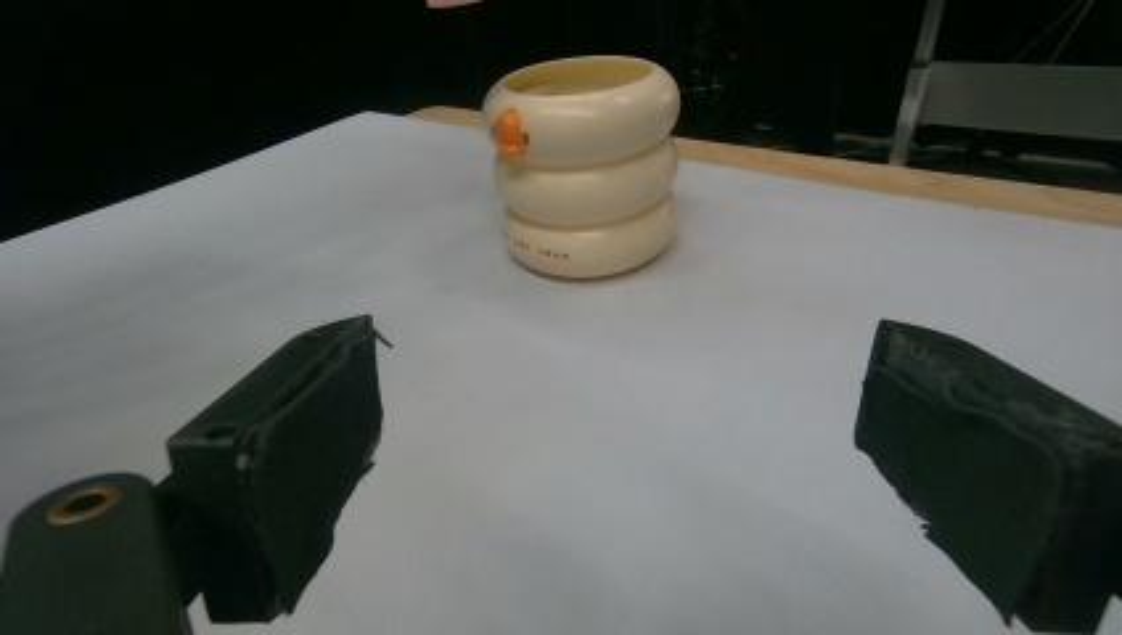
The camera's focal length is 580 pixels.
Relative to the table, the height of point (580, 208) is 4.6 cm.
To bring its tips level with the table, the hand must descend 9.9 cm.
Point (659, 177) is 5.1 cm above the table.
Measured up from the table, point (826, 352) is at 0.0 cm.
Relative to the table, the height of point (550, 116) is 9.2 cm.
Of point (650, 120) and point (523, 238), point (523, 238) is lower.
